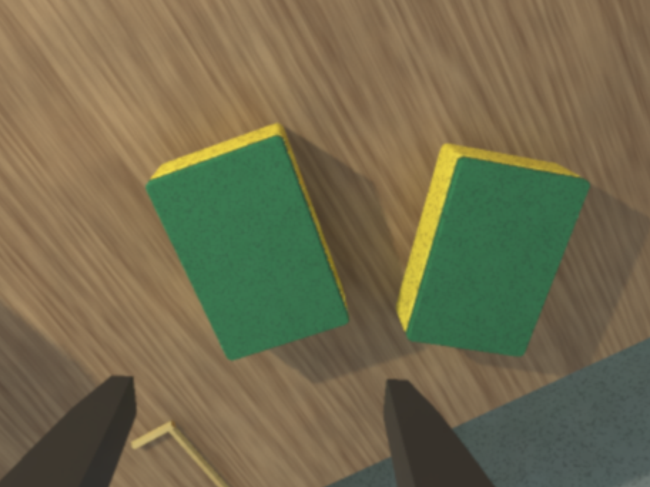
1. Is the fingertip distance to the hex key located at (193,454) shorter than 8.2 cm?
no
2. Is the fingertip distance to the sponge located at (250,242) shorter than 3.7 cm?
no
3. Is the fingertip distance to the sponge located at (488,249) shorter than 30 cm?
yes
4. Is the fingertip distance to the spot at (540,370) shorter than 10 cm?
no
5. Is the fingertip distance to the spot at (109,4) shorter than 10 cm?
no
